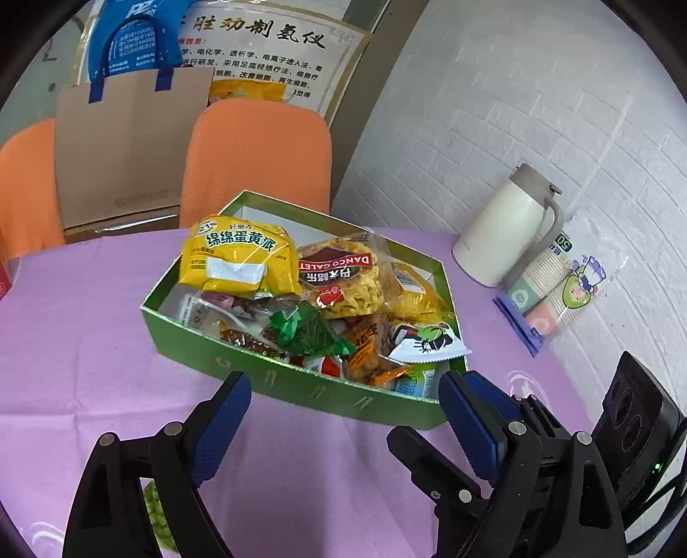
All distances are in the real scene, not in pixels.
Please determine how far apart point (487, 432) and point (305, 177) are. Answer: 0.624 m
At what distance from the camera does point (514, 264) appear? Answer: 0.442 m
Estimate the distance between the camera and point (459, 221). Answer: 0.601 m
